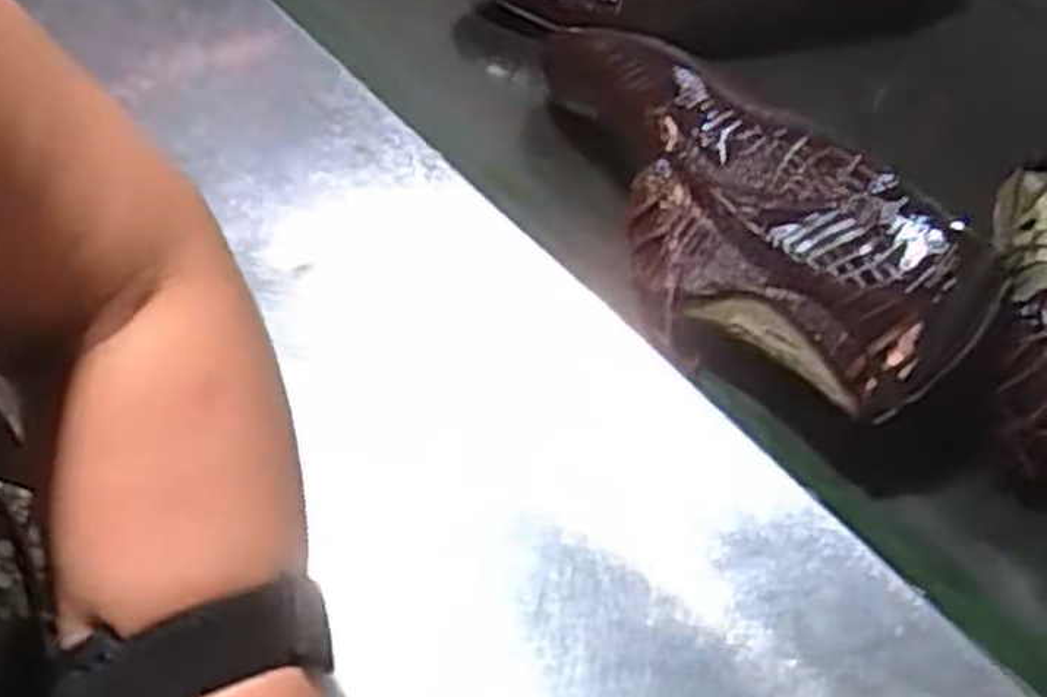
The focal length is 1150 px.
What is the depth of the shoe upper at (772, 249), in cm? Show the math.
Edges: (543, 70), (993, 319)
True size: about 24.7 cm
Size in the image = sqrt((993 - 543)^2 + (319 - 70)^2) = 514 px
Depth = focal length * true size / size in the image = 1150 * 24.7 / 514 = 55.3 cm
